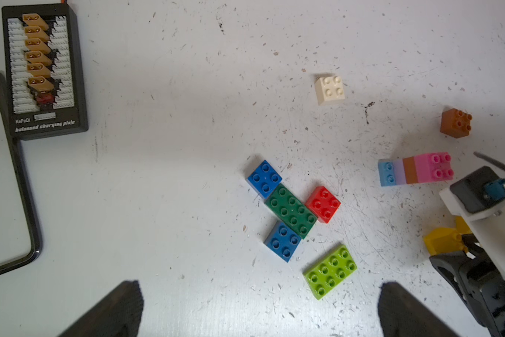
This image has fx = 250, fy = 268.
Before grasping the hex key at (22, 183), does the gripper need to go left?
yes
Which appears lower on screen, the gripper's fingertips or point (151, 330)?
point (151, 330)
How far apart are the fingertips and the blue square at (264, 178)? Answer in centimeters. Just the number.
20.3
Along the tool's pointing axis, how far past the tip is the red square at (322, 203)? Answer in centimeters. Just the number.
18.5
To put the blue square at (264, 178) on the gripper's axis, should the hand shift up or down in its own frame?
down
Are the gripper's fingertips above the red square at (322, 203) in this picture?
no
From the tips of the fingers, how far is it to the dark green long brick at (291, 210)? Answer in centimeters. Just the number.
21.3
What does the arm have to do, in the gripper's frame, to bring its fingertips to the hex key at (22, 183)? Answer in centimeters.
left 25.4, down 5.6, forward 16.0
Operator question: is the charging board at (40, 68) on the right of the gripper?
no
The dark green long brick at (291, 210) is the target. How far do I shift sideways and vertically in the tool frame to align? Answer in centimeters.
right 3.8, down 10.6
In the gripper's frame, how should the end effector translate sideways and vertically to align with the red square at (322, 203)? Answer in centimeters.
right 7.8, down 10.0
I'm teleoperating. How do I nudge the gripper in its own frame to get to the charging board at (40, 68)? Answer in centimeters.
left 24.0, up 4.5, forward 21.8
